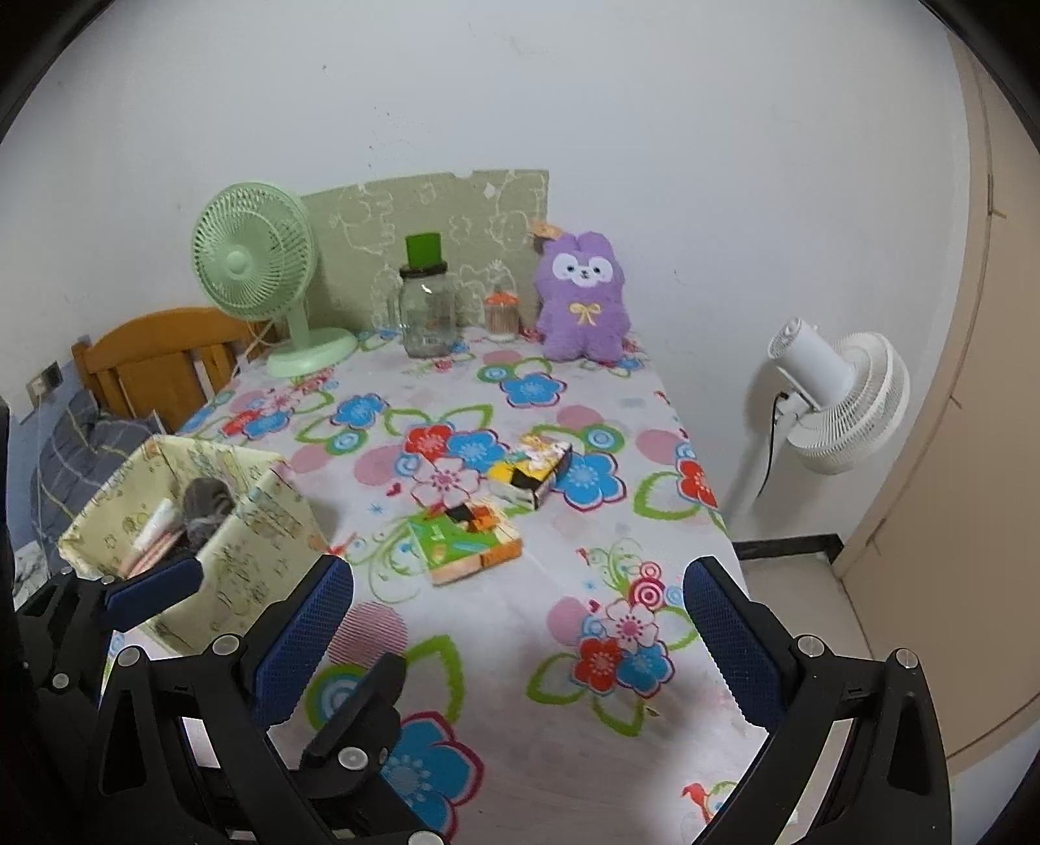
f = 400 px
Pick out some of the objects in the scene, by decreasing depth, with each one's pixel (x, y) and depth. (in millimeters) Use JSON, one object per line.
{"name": "small glass jar", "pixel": [501, 307], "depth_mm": 591}
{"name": "glass jar", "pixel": [426, 311], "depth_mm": 546}
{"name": "purple plush toy", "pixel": [579, 280], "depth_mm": 544}
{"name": "green desk fan", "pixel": [255, 251], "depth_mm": 405}
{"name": "small yellow box", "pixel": [526, 476], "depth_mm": 340}
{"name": "green snack box", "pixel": [454, 544], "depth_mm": 276}
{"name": "dark gray cloth", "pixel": [208, 502], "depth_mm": 244}

